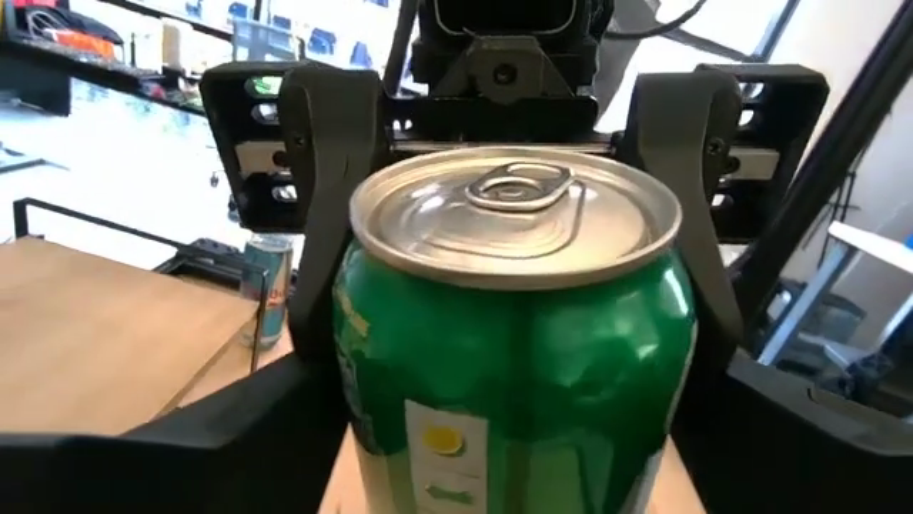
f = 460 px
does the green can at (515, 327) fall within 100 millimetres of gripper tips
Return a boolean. True
